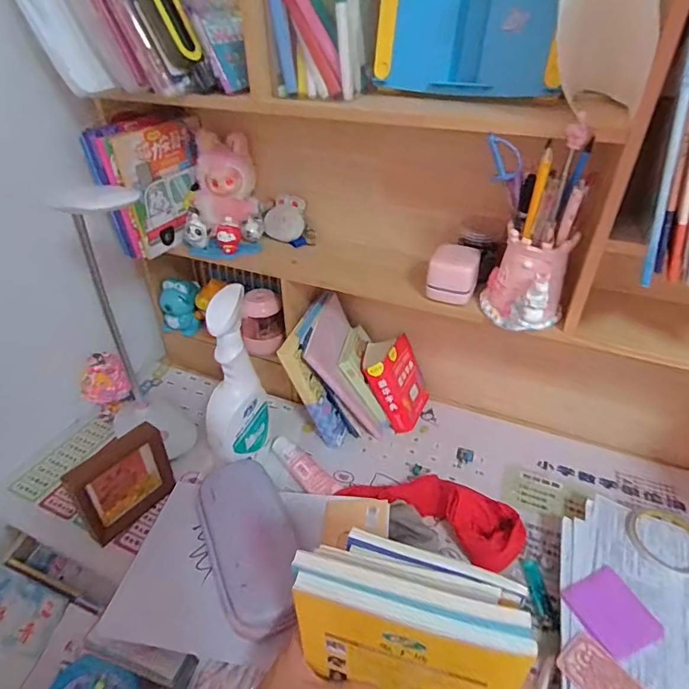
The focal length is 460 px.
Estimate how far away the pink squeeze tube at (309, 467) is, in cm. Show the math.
Edge pixels: (274, 439), (332, 495)
Real size ≈ 11.8 cm
Apparent size = √((332 − 274)² + (495 − 439)²) = 81 px
Depth = focal length × real size ÷ apparent size = 460 × 11.8 ÷ 81 = 67.0 cm
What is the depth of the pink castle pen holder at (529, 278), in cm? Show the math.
Edge pixels: (485, 316), (579, 233)
Real size ≈ 14.3 cm
Apparent size = √((579 − 485)² + (316 − 233)²) = 125 px
Depth = focal length × real size ÷ apparent size = 460 × 14.3 ÷ 125 = 52.6 cm
